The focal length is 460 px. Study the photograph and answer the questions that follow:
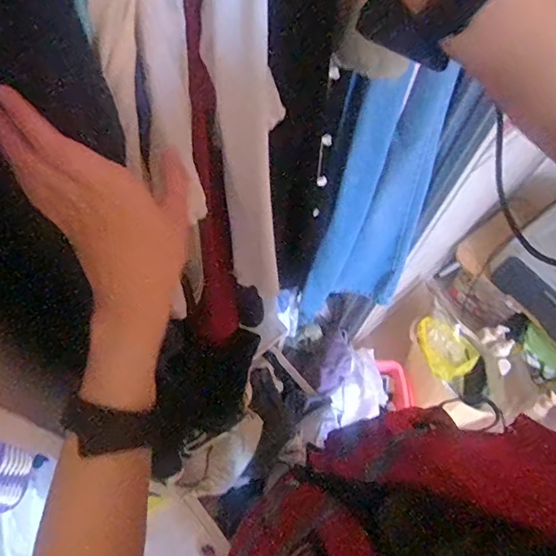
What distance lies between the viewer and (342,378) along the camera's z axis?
1.306m

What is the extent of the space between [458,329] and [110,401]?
127.1 cm

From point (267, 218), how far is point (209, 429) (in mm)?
583

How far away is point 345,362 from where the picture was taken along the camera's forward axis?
1326mm

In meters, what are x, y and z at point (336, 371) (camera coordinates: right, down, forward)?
(0.166, 0.264, 1.298)

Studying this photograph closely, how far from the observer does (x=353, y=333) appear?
1373mm

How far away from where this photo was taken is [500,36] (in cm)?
28.2

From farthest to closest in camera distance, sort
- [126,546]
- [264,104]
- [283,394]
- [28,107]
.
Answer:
[283,394], [264,104], [126,546], [28,107]

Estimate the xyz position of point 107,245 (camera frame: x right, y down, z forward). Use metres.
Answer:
(-0.113, -0.022, 0.305)

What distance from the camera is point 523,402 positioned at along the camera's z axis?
1.529 metres

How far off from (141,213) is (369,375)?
1.149m

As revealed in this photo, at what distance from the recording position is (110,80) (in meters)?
0.285

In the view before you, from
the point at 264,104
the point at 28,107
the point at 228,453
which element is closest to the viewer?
the point at 28,107

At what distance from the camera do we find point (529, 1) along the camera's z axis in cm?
26.0

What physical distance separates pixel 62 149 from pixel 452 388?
4.119 ft

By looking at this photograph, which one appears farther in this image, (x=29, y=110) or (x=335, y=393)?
(x=335, y=393)

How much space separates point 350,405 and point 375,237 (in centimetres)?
57.5

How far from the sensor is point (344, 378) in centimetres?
130.8

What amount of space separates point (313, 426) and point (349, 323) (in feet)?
1.371

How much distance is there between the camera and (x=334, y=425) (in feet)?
3.389

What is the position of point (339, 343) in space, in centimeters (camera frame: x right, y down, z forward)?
(17.9, 19.1, 134.6)

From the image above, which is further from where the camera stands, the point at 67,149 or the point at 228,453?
the point at 228,453
